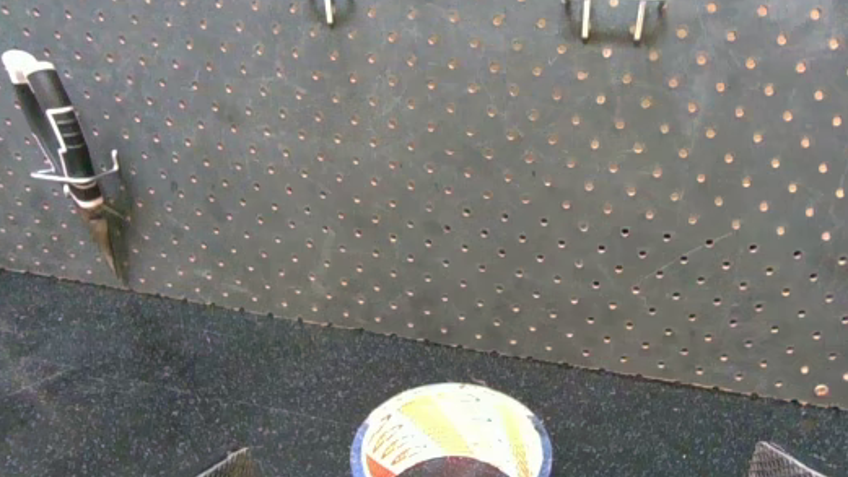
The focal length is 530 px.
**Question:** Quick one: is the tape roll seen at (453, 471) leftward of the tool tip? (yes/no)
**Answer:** yes

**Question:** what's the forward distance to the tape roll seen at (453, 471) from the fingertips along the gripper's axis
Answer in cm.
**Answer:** 13.9 cm

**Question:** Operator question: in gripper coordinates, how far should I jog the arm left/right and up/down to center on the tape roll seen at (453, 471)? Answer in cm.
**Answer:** left: 3.1 cm, down: 15.5 cm

